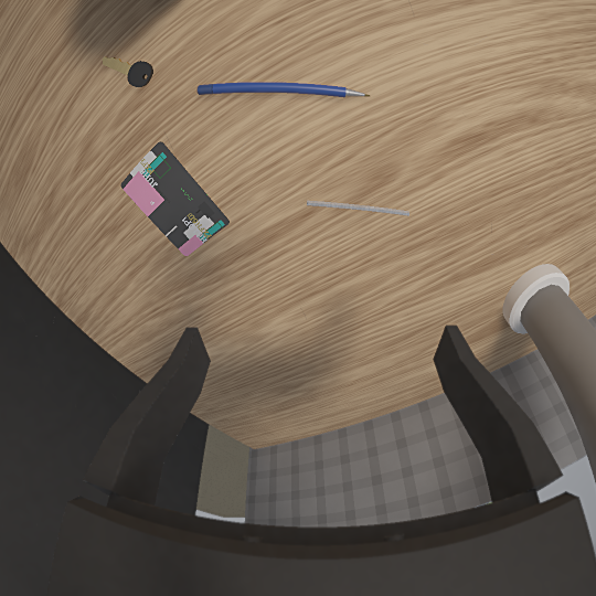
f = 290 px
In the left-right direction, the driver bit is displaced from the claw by 1.1 inches right.
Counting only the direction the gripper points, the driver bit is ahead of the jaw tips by 4.8 inches.
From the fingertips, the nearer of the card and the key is the card.
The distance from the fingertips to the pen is 6.2 inches.
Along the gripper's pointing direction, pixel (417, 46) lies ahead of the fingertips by 4.9 inches.
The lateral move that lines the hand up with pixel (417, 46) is 2.6 inches right.
